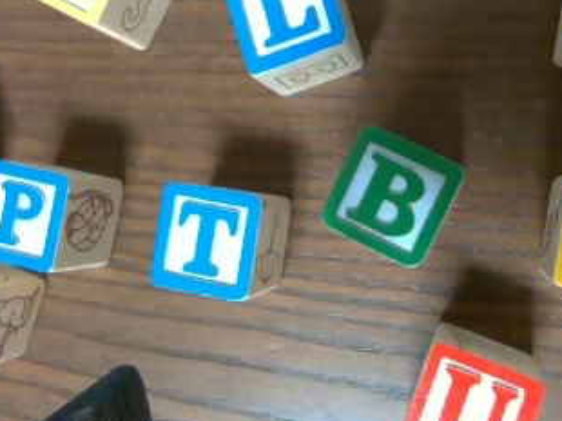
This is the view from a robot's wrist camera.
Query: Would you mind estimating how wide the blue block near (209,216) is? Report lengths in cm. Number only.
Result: 3.0
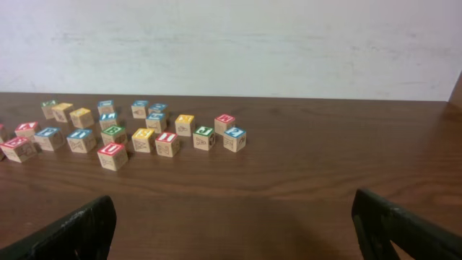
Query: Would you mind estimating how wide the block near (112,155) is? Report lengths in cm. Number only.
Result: 4.1
